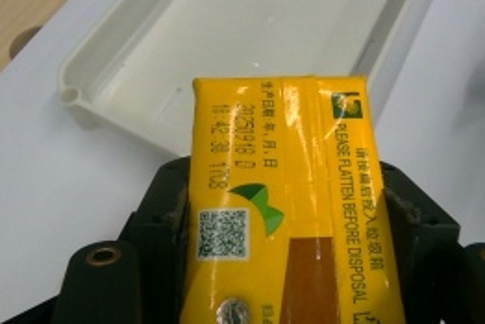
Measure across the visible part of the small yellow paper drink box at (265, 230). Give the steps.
Real size ≈ 4.1 cm
Opposite edges: (190, 231), (390, 229)
Size in the image = √((390 − 190)² + (231 − 229)²) = 200 px
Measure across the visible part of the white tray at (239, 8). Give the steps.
Real size ≈ 26.1 cm
Opposite edges: (76, 48), (406, 48)
Size in the image = 406 − 76 = 330 px
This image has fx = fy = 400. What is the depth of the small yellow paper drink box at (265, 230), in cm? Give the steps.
Distance from the camera = focal length × real size / size in the image = 400 × 4.1 / 200 = 8.2 cm
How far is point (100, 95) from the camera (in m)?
0.326
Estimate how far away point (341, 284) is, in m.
0.078
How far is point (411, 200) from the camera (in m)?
0.082
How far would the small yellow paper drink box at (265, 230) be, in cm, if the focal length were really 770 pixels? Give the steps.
Distance from the camera = focal length × real size / size in the image = 770 × 4.1 / 200 = 15.8 cm
